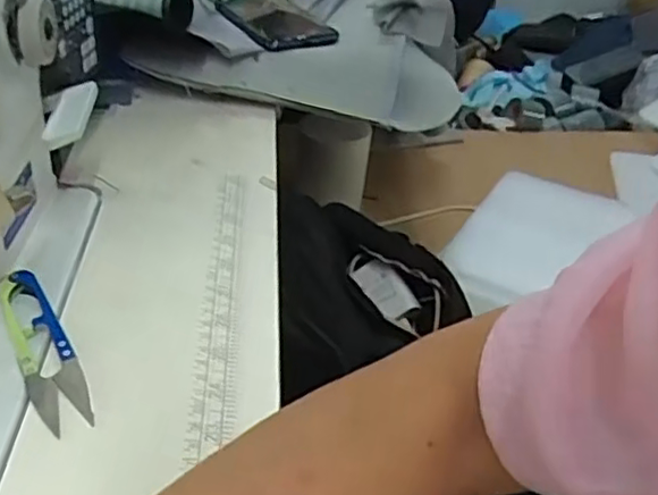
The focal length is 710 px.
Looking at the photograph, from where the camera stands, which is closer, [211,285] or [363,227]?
[211,285]

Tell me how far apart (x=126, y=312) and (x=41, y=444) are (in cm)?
8.8

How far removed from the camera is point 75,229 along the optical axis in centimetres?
46.1

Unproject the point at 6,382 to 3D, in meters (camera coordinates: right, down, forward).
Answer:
(-0.161, 0.067, 0.345)

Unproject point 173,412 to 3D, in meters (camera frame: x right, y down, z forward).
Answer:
(-0.074, 0.079, 0.336)

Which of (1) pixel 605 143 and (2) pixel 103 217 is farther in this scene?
(1) pixel 605 143

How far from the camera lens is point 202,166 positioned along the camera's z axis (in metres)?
0.53

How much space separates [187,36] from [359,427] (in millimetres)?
424

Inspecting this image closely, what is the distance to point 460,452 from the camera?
0.28 meters

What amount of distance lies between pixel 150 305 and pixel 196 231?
8.5 centimetres

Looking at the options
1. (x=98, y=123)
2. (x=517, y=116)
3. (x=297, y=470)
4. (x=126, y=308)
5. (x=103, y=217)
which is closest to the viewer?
(x=297, y=470)

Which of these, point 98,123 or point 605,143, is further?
point 605,143

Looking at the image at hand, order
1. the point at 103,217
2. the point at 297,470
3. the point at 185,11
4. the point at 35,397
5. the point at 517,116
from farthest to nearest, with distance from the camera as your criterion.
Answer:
the point at 517,116
the point at 185,11
the point at 103,217
the point at 35,397
the point at 297,470

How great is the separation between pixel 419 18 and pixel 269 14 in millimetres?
219

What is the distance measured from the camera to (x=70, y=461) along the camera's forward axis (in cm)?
31.3

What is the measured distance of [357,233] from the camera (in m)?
0.65

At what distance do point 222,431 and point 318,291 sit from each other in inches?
9.40

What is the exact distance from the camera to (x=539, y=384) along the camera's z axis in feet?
0.86

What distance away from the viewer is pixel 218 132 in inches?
22.22

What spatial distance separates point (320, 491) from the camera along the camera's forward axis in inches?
9.84

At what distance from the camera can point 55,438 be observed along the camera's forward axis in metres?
0.32

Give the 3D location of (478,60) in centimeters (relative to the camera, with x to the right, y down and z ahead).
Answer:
(27.3, -34.3, 130.8)

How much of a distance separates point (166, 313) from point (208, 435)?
88 mm
